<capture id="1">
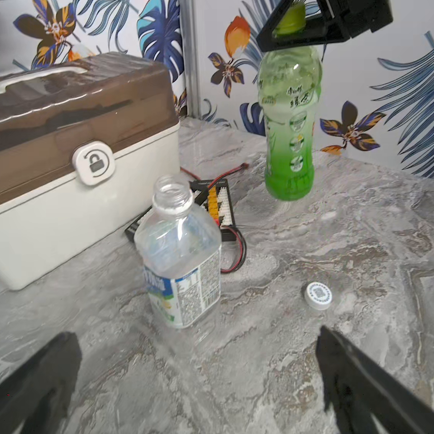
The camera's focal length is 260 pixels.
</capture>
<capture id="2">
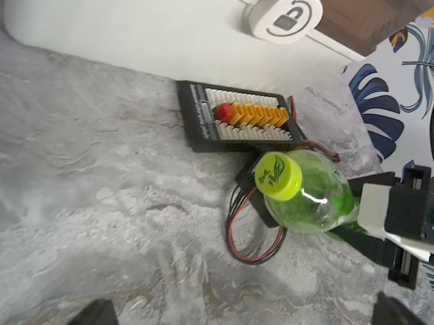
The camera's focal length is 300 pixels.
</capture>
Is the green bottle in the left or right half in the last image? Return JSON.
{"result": "right"}

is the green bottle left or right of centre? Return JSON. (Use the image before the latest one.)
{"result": "right"}

